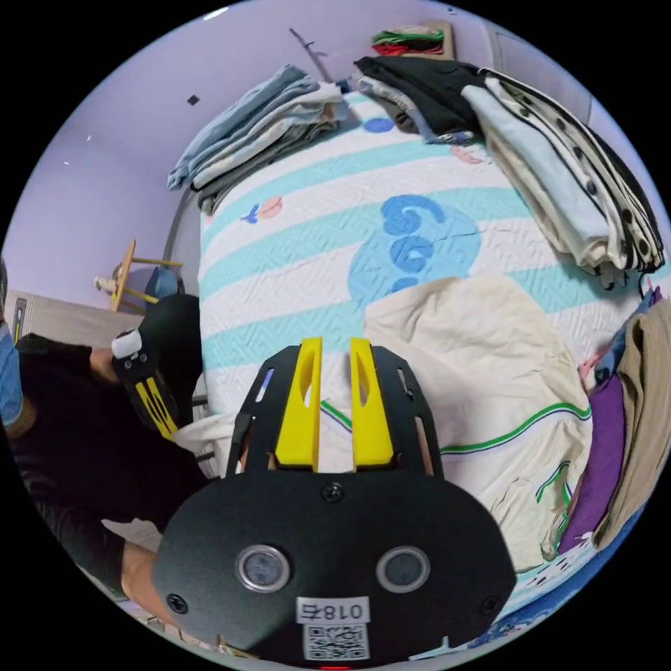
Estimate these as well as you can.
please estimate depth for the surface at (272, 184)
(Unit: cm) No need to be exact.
30

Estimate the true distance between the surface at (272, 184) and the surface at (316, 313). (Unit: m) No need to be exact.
0.29

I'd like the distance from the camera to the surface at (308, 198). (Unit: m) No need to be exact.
0.27

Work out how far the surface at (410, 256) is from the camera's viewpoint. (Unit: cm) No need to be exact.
22

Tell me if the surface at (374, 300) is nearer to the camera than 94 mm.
No.

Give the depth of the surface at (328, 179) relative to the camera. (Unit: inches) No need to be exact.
10

